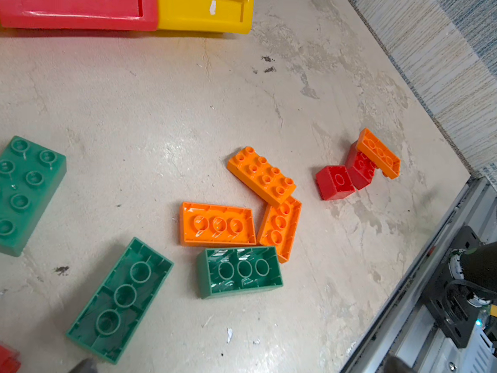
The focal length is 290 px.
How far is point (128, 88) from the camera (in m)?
0.263
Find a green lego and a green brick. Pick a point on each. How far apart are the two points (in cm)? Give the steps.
Green lego: at (1, 212), depth ≈ 16.6 cm
Green brick: at (102, 330), depth ≈ 17.0 cm
Difference across the image ≈ 8.6 cm
Depth difference = 17.0 - 16.6 = 0.4 cm
Straight-line distance = √(difference across the image² + depth difference²) = √(8.6² + 0.4²) = 8.6 cm
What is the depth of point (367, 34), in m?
0.590
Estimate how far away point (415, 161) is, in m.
0.476
